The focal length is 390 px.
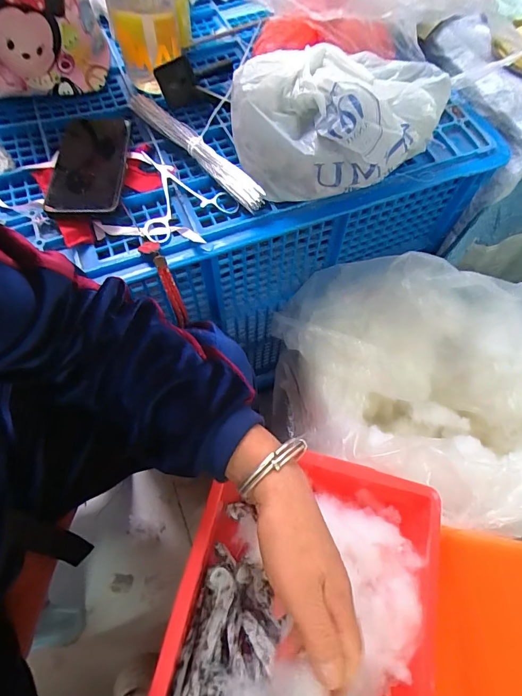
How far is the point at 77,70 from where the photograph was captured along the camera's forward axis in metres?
0.507

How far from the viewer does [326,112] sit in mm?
389

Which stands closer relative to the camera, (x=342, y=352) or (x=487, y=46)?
(x=342, y=352)

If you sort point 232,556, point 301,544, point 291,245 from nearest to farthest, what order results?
point 301,544, point 232,556, point 291,245

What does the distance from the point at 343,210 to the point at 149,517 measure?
0.678m

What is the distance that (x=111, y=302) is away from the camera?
1.133 feet

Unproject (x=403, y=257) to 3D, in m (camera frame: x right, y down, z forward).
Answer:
(0.171, -0.109, 0.467)

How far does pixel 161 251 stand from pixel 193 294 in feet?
0.311

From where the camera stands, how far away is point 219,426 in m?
0.312

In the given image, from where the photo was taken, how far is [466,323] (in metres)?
0.539

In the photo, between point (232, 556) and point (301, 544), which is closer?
point (301, 544)

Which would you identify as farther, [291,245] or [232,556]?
[291,245]

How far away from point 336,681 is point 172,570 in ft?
1.931

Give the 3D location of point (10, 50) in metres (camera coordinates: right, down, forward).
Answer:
(-0.282, -0.336, 0.437)

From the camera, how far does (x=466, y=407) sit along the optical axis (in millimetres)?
592

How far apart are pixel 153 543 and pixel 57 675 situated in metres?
0.245

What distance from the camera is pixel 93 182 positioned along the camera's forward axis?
1.972ft

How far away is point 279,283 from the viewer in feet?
1.827

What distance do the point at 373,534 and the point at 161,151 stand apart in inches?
20.02

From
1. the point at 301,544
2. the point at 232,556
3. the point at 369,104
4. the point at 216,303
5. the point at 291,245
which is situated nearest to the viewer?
the point at 301,544

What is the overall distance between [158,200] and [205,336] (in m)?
0.177

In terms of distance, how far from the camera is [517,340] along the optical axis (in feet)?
1.759

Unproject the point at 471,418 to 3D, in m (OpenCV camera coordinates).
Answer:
(0.330, 0.110, 0.606)
